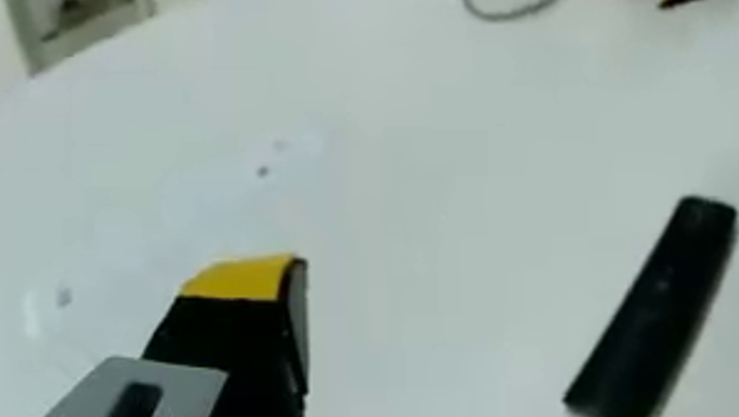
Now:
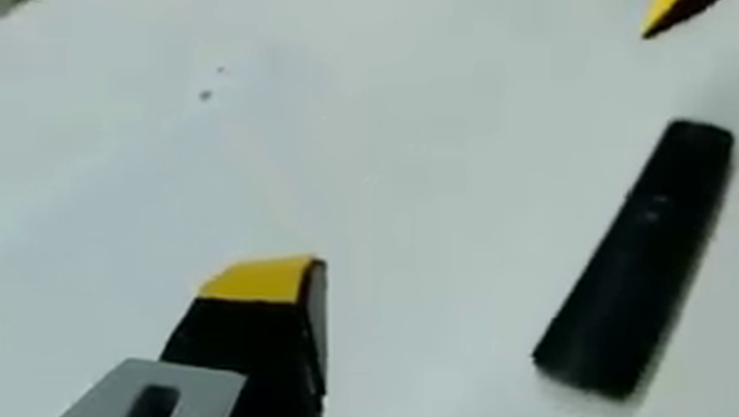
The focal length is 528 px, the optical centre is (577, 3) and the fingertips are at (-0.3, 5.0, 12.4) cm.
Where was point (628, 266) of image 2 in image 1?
[645, 322]
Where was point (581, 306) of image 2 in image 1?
[606, 356]
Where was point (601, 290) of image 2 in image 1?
[623, 342]
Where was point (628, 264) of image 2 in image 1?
[645, 320]
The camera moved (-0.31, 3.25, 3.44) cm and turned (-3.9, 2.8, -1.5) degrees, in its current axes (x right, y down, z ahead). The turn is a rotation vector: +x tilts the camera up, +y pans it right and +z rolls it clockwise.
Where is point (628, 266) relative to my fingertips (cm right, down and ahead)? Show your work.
In image 1: (645, 322)
Lens distortion: too large to triangulate
Depth by eye ≈ 18.6 cm
Right of the camera ≈ 2.0 cm
Down from the camera ≈ 10.2 cm
From the fingertips = (right, down, depth) - fingertips = (2.0, 10.2, 18.6) - (-0.3, 5.0, 12.4) = (2.3, 5.2, 6.2) cm
Would the fingertips close on that exact spot? no
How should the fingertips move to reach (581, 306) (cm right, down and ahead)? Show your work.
In image 1: (606, 356)
Lens distortion: too large to triangulate
Depth by eye ≈ 17.0 cm
Right of the camera ≈ 0.1 cm
Down from the camera ≈ 11.0 cm
From the fingertips = (right, down, depth) - fingertips = (0.1, 11.0, 17.0) - (-0.3, 5.0, 12.4) = (0.4, 6.0, 4.6) cm
Would the fingertips close on that exact spot? no
